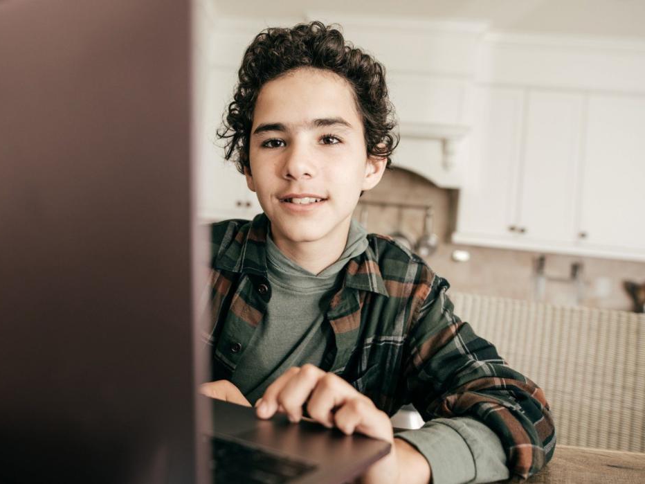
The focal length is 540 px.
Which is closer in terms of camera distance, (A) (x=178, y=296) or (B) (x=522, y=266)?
(A) (x=178, y=296)

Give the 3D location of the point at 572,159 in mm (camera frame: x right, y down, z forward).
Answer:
(1557, -513, 3395)

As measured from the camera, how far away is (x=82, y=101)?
0.22 meters

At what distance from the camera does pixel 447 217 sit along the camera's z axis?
363 cm

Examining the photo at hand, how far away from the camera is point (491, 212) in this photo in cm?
342

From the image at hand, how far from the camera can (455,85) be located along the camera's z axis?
3286 mm

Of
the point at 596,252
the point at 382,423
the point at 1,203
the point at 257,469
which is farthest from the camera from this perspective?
the point at 596,252

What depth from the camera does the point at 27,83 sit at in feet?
0.78

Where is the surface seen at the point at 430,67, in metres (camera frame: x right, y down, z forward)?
(0.66, -1.06, 3.30)

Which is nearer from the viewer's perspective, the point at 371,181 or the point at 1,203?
the point at 1,203

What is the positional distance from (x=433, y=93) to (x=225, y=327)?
273 centimetres

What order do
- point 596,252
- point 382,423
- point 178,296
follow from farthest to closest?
point 596,252 → point 382,423 → point 178,296

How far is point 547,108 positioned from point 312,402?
343 cm

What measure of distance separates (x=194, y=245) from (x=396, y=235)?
341 cm

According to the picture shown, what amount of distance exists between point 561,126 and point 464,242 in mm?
933

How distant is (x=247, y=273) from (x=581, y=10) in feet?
9.79

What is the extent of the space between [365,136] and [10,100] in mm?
861

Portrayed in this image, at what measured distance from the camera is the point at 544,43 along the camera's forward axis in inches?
135

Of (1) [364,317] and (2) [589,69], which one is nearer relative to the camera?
(1) [364,317]

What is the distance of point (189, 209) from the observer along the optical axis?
20 cm

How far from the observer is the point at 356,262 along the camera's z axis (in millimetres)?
950

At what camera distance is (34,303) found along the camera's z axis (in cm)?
25

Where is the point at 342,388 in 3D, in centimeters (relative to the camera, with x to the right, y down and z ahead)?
(2, 13, 46)
